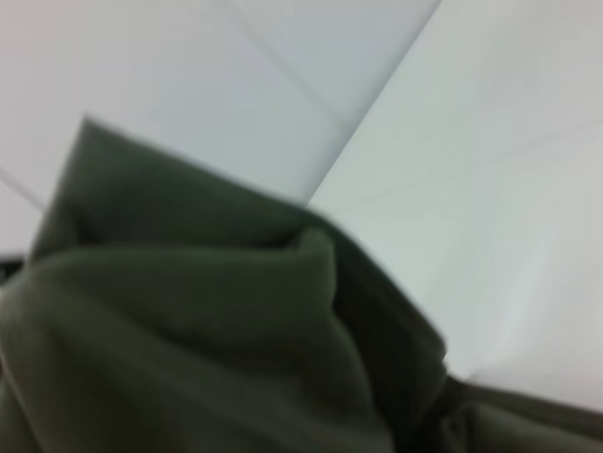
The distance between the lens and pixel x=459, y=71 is 30.9 inches.
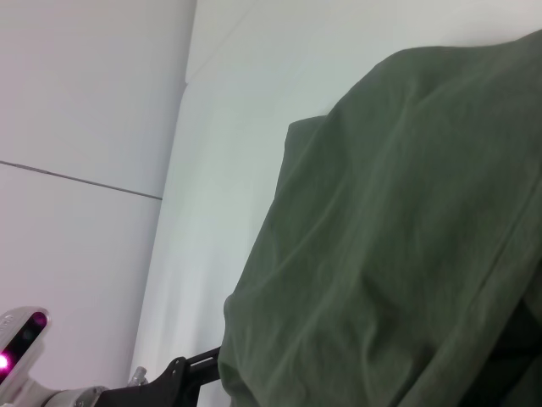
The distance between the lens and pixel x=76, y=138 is 34.3 inches.
